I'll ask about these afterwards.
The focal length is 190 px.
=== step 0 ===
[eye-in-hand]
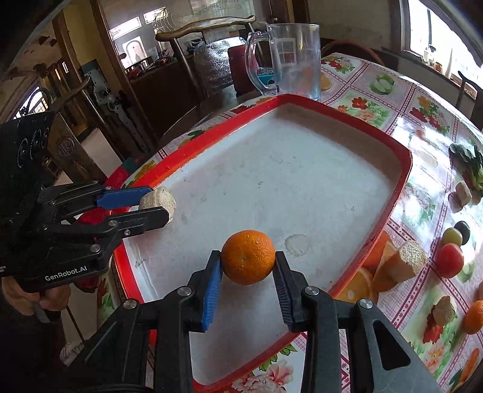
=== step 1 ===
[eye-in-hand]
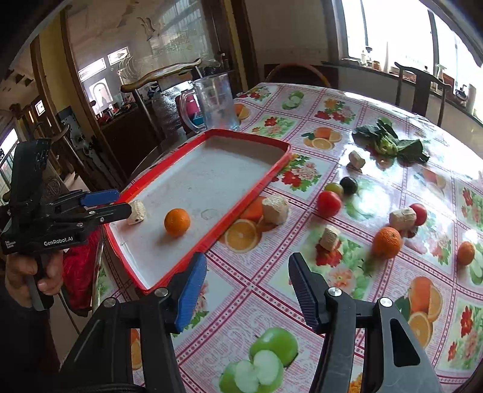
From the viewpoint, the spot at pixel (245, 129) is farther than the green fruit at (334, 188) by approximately 20 cm.
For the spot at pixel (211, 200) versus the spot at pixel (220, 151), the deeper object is the spot at pixel (220, 151).
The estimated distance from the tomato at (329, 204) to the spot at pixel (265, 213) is 8 cm.
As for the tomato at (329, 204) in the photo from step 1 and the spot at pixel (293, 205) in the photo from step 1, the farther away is the spot at pixel (293, 205) in the photo from step 1.
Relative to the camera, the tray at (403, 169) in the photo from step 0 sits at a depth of 15 cm.
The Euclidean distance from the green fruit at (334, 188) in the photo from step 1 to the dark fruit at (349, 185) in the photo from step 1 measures 3 cm.
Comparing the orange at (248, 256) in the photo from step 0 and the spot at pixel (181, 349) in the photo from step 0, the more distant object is the orange at (248, 256) in the photo from step 0.
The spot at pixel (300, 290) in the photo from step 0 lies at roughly 8 cm from the camera.
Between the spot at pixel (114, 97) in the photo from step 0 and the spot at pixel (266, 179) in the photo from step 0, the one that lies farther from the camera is the spot at pixel (114, 97) in the photo from step 0.
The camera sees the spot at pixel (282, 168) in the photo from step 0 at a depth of 19 cm.
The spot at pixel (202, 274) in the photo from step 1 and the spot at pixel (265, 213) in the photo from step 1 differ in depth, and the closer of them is the spot at pixel (202, 274) in the photo from step 1.
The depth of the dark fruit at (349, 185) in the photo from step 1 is 23 cm.
